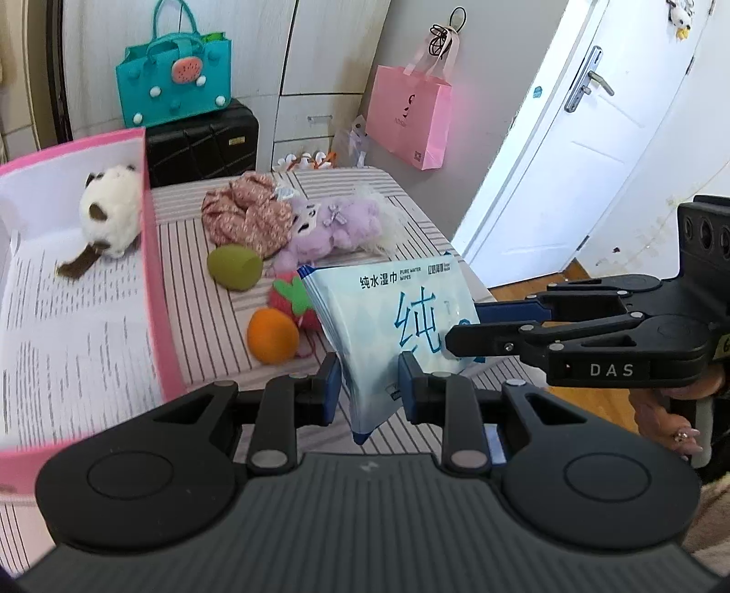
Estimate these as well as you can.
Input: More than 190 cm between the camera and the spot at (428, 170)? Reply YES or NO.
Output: NO
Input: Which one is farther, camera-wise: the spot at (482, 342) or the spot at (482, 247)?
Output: the spot at (482, 247)
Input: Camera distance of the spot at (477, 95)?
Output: 76.6 cm
